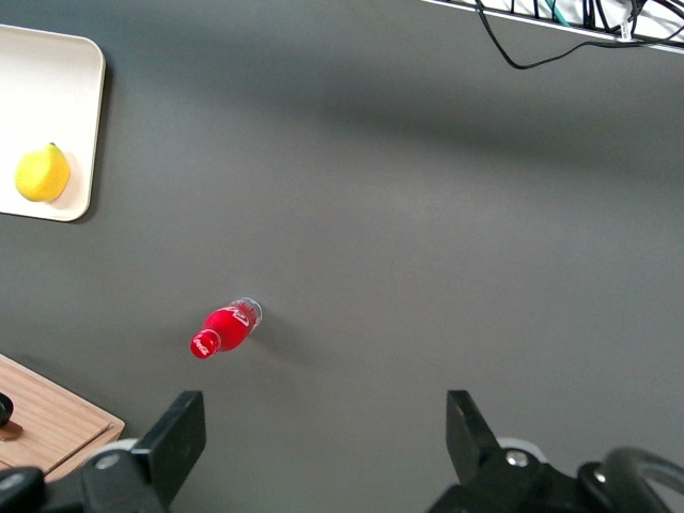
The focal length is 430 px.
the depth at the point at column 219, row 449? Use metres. 0.694 metres
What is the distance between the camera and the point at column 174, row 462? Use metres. 0.118 metres
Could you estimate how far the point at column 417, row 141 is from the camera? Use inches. 24.8 inches
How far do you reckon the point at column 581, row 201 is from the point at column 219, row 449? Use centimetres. 68.7 centimetres
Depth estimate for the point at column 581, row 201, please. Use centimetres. 63.6 centimetres
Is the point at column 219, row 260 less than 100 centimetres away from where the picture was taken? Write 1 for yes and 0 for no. 1
